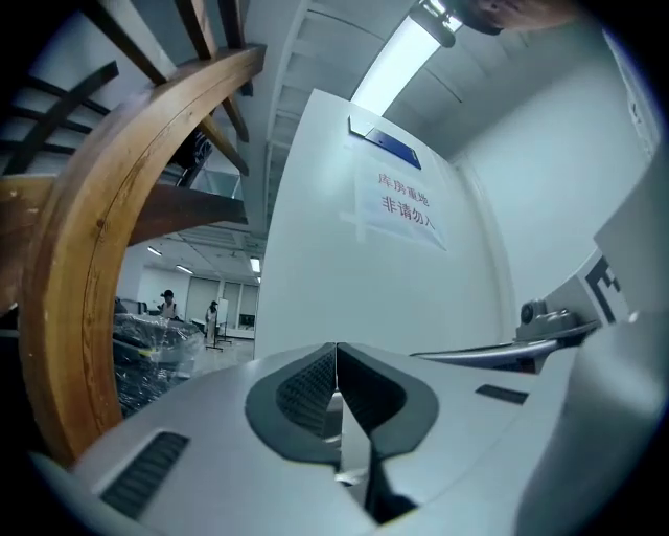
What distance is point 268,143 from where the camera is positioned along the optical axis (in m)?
1.02

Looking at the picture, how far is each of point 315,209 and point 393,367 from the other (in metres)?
0.25

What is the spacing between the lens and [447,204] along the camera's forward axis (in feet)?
1.56

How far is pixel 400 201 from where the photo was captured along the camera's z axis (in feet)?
1.17

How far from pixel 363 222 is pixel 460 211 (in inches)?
20.42

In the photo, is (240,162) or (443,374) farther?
(240,162)

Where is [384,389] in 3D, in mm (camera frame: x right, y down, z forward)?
(23, 58, 62)

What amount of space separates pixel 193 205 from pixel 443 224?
1067 mm

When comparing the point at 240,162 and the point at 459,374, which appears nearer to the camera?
the point at 459,374

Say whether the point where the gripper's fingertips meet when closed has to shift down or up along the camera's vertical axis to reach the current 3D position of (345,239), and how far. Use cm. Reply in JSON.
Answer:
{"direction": "up", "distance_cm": 10.1}

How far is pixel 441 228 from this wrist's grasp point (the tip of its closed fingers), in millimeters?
460

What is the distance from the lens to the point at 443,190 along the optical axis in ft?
1.63

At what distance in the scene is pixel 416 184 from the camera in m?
0.41

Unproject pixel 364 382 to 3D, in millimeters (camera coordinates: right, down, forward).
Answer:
(16, 63, 75)

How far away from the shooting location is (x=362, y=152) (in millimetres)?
353

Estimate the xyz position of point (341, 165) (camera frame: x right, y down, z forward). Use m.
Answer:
(0.013, -0.221, 0.308)

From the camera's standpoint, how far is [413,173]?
428mm

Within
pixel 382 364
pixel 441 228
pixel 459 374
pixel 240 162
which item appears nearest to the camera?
pixel 459 374

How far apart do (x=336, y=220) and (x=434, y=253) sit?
0.27 m

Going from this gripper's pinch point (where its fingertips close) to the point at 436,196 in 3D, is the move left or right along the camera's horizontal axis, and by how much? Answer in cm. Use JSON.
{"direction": "right", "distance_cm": 33.4}

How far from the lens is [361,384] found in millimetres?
77

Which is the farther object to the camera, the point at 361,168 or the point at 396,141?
the point at 396,141

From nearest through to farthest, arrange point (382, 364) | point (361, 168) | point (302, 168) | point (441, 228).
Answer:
1. point (382, 364)
2. point (302, 168)
3. point (361, 168)
4. point (441, 228)

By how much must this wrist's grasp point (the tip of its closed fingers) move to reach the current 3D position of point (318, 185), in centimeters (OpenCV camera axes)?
(-3.9, -20.4, 16.0)

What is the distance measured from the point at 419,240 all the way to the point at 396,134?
1.544ft

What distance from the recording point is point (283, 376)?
0.06 meters

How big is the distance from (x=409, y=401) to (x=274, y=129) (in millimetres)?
1431
